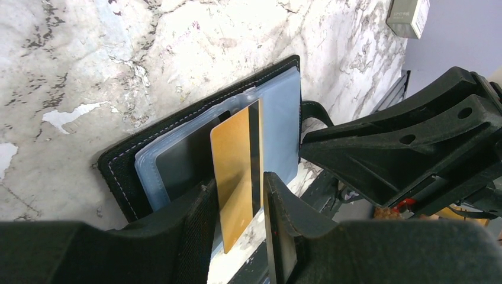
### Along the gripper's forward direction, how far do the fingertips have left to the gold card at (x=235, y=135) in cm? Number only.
1.3

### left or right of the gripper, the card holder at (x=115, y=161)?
left

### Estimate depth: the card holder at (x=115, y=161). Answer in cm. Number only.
10.2

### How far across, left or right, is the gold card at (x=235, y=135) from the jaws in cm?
0.2 left

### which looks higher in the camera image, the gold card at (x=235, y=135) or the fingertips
the gold card at (x=235, y=135)

